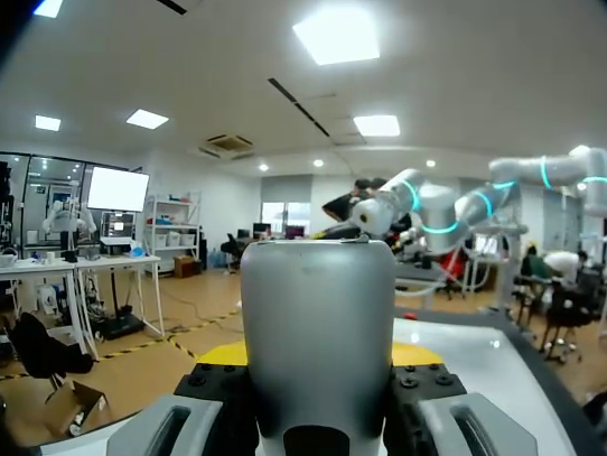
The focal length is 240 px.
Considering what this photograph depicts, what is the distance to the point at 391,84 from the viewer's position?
6.883ft

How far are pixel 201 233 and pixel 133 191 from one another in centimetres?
319.0

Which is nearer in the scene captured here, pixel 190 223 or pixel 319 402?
pixel 319 402

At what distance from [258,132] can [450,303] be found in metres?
4.148

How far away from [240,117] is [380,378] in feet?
11.867

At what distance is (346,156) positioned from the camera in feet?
14.173

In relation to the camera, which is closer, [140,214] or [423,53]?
[423,53]

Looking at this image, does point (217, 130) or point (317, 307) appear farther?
point (217, 130)

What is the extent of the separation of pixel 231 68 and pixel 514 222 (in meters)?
3.090

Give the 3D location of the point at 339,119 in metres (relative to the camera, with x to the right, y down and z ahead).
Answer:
(0.488, -1.550, 3.096)

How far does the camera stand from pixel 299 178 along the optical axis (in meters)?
5.578

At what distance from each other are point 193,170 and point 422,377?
547.6cm

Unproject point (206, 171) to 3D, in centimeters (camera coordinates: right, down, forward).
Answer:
(-222.8, -129.1, 502.5)

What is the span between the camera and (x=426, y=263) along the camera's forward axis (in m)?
1.964

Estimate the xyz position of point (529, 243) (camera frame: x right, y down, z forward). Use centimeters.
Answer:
(452.2, 24.0, 315.5)

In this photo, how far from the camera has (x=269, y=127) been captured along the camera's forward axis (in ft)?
11.441

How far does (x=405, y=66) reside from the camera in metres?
1.740

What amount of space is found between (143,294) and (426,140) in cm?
490.9

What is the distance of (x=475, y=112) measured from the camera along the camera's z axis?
2.118 m

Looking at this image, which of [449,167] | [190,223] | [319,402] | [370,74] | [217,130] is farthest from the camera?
[190,223]

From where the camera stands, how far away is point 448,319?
0.638m

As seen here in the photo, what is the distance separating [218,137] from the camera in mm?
3844

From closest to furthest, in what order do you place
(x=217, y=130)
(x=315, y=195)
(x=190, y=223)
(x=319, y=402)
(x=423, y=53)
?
1. (x=319, y=402)
2. (x=423, y=53)
3. (x=217, y=130)
4. (x=190, y=223)
5. (x=315, y=195)
